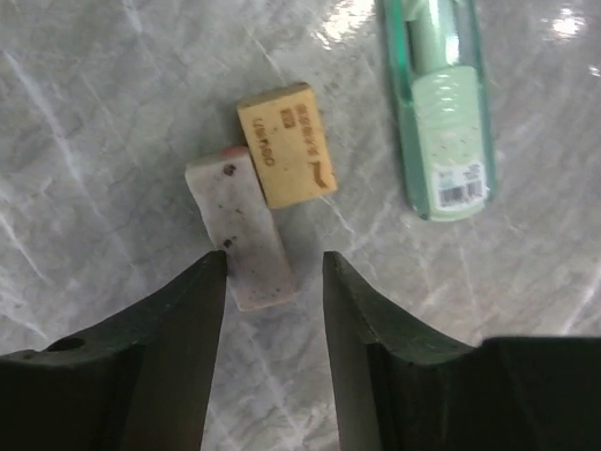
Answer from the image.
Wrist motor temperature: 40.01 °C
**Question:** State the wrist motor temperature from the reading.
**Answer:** 40.01 °C

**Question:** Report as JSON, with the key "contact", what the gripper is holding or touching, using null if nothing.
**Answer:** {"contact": "pale speckled rectangular block"}

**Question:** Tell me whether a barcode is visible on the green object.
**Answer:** Yes, it is.

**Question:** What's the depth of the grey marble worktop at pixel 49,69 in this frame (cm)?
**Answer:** 12.4

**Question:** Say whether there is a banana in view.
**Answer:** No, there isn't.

